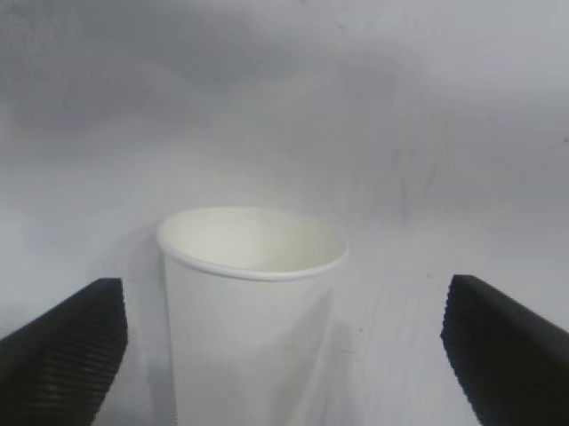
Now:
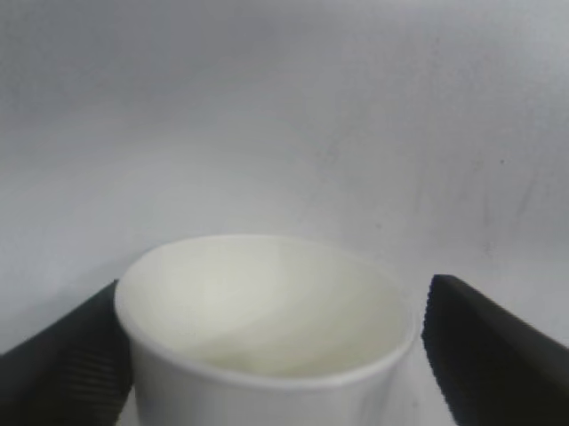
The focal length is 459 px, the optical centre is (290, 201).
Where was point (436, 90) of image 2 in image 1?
[367, 115]
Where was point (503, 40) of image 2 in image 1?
[411, 81]
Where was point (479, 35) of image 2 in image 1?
[395, 78]
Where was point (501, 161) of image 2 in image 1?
[414, 163]
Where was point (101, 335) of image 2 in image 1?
on the gripper
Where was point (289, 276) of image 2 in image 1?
[269, 245]
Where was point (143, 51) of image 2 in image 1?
[167, 90]
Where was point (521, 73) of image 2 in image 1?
[424, 103]
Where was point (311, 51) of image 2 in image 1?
[282, 90]
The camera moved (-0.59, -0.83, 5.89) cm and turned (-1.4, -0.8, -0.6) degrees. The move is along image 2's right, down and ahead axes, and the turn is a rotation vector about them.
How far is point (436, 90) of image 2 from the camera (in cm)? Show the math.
Match in image 1: (367, 115)
Lens distortion: small
With the camera's turn undone = (367, 115) rotated by (1.4, 0.8, 0.6) degrees = (375, 104)
Parallax in x = 375 - 436 = -61 px
Pixels from centre = 375 - 290 = 85 px
Depth = (focal length * move right - pixels from centre * move ahead) / parallax = (459 * (-0.59) - 85 * 5.89) / (-61) = (-270.81 - 500.65) / (-61) = -771.46 / (-61) = 12.6 cm
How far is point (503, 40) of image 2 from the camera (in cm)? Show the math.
Match in image 1: (411, 81)
Lens distortion: small
With the camera's turn undone = (411, 81) rotated by (1.4, 0.8, 0.6) degrees = (420, 70)
Parallax in x = 420 - 503 = -83 px
Pixels from centre = 420 - 290 = 130 px
Depth = (focal length * move right - pixels from centre * move ahead) / parallax = (459 * (-0.59) - 130 * 5.89) / (-83) = (-270.81 - 765.7) / (-83) = -1036.51 / (-83) = 12.5 cm
